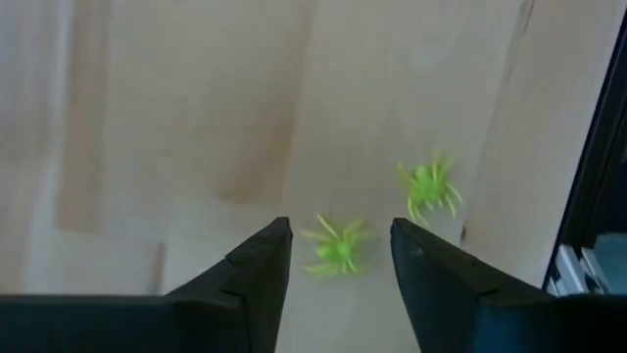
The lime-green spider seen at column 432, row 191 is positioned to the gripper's right.
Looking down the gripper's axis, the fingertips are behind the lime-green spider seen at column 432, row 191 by 4.8 cm.
